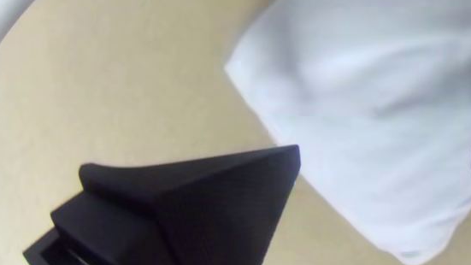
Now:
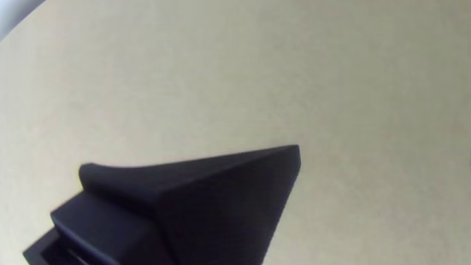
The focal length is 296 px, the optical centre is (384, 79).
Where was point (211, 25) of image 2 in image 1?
[160, 25]
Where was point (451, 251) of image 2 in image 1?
[453, 250]
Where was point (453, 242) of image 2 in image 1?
[454, 239]
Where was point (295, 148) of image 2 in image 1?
on the gripper
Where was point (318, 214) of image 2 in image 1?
[295, 225]
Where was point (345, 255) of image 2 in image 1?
out of view
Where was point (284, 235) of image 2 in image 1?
hidden
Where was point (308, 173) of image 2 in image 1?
hidden
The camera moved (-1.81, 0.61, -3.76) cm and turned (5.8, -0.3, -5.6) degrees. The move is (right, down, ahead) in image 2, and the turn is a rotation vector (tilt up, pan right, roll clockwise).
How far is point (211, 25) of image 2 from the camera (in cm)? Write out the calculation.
In image 1: (160, 25)
Lens distortion: too large to triangulate
Depth by eye ≈ 21.5 cm
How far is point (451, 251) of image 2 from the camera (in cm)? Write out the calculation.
In image 1: (453, 250)
Lens distortion: too large to triangulate
Depth by eye ≈ 21.7 cm
